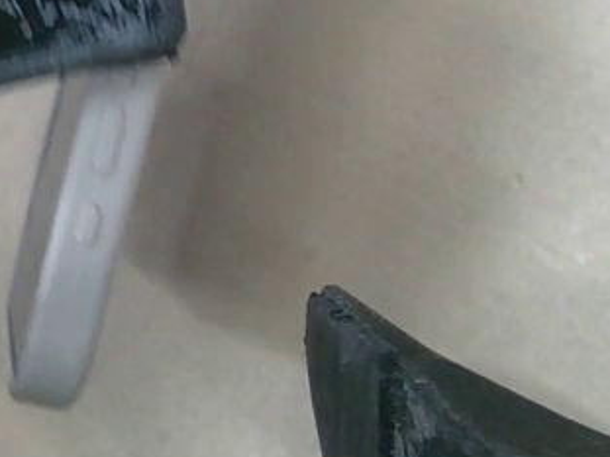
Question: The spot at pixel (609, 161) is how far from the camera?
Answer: 175 mm

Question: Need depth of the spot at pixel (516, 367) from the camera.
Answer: 176 mm

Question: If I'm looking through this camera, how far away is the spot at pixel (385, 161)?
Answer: 200 mm

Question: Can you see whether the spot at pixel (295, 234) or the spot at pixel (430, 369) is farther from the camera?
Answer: The spot at pixel (295, 234)

